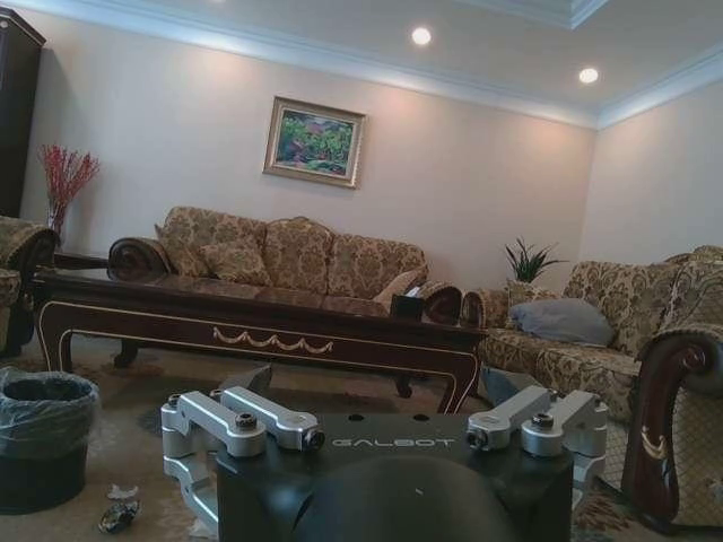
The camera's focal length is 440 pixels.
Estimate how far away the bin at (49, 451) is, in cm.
106.9
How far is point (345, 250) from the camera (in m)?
3.334
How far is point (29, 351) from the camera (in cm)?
217.5
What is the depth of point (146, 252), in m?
2.593
